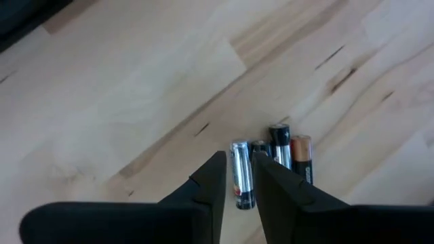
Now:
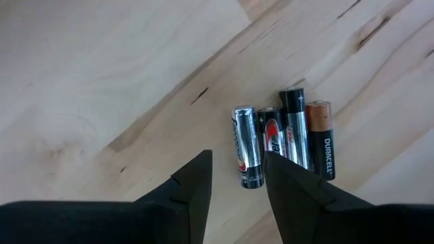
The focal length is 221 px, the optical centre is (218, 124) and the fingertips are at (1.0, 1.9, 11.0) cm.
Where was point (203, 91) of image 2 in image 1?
[205, 125]
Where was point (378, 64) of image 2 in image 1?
[348, 105]
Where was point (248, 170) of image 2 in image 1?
[242, 194]
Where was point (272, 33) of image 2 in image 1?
[264, 79]
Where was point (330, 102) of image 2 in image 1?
[310, 136]
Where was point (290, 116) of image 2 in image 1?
[278, 149]
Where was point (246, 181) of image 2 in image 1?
[240, 203]
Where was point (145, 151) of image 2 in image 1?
[152, 177]
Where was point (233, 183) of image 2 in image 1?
[230, 204]
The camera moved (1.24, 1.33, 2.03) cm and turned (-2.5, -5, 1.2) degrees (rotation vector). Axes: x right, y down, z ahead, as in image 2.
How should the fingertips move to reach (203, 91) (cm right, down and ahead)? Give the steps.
In image 1: (205, 125)
Lens distortion: small
With the camera's turn undone = (205, 125) rotated by (2.5, 5, -1.2) degrees = (224, 115)
Parallax in y = 115 - 91 = 24 px
Pixels from centre = 115 - 124 = -9 px
Depth = (focal length * move down - pixels from centre * move ahead) / parallax = (221 * 1.33 - (-9) * 2.03) / 24 = (293.93 - (-18.27)) / 24 = 312.2 / 24 = 13.0 cm
Right of the camera = (x - centre x) * depth / focal length = (203 - 218) * 13.0 / 221 = -0.9 cm
Down from the camera = (y - centre y) * depth / focal length = (91 - 124) * 13.0 / 221 = -1.9 cm
From the fingertips = (right, down, depth) - fingertips = (-0.9, -1.9, 13.0) - (1.0, 1.9, 11.0) = (-1.9, -3.8, 2.0) cm
Between the fingers? no
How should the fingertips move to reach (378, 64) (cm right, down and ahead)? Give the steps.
In image 1: (348, 105)
Lens distortion: small
With the camera's turn undone = (348, 105) rotated by (2.5, 5, -1.2) degrees = (376, 91)
Parallax in y = 91 - 64 = 27 px
Pixels from centre = 91 - 124 = -33 px
Depth = (focal length * move down - pixels from centre * move ahead) / parallax = (221 * 1.33 - (-33) * 2.03) / 27 = (293.93 - (-66.99)) / 27 = 360.92 / 27 = 13.4 cm
Right of the camera = (x - centre x) * depth / focal length = (378 - 218) * 13.4 / 221 = 9.7 cm
Down from the camera = (y - centre y) * depth / focal length = (64 - 124) * 13.4 / 221 = -3.6 cm
From the fingertips = (right, down, depth) - fingertips = (9.7, -3.6, 13.4) - (1.0, 1.9, 11.0) = (8.7, -5.5, 2.4) cm
Between the fingers? no
